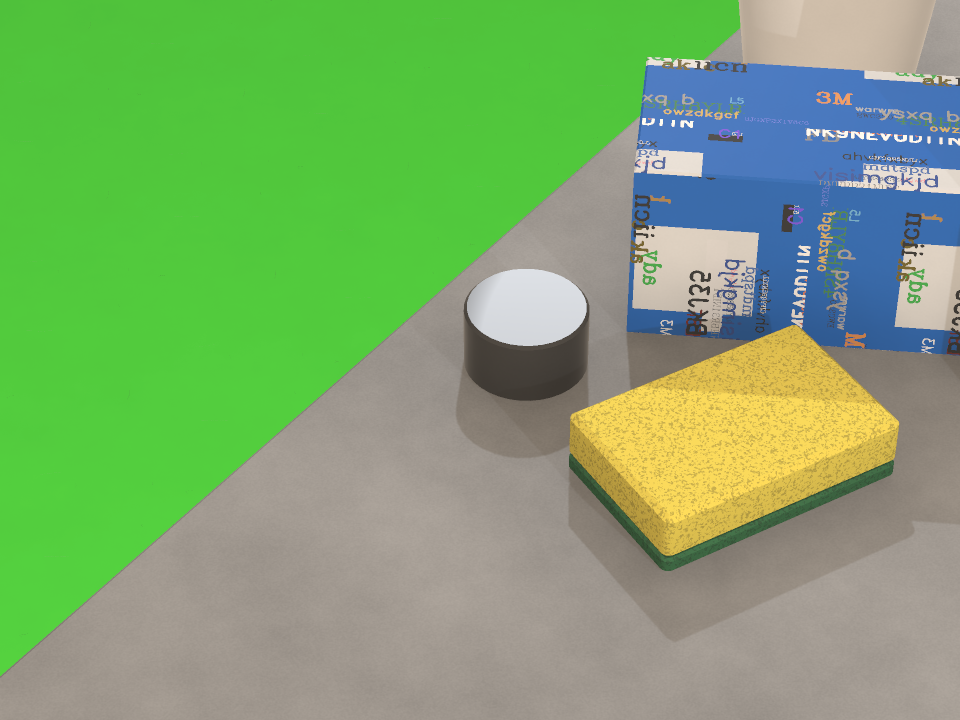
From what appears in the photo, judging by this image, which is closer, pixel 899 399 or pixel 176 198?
pixel 899 399

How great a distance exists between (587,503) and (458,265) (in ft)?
5.153

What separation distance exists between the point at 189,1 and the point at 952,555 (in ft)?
6.535

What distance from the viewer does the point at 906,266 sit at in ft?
3.127

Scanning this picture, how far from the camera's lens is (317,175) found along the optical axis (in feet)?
8.478

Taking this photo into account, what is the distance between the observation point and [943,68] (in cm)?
110.8

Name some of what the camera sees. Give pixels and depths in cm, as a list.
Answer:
- sponge [731,446]: 90.6 cm

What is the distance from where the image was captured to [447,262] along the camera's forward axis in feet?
8.165

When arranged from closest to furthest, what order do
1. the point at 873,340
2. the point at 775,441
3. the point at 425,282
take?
the point at 775,441 → the point at 873,340 → the point at 425,282

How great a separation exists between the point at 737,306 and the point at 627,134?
0.416 feet

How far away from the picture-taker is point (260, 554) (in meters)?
0.903

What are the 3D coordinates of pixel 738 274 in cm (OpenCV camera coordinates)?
(8.9, -2.9, 96.3)

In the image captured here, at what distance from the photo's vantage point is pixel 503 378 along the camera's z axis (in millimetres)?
953

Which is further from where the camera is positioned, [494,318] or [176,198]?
[176,198]

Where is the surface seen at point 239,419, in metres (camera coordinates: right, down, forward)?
(-0.200, 0.050, 2.332)

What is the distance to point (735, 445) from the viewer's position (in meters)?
0.907

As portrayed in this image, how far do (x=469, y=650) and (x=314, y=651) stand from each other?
48mm

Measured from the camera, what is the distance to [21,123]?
2.644 metres
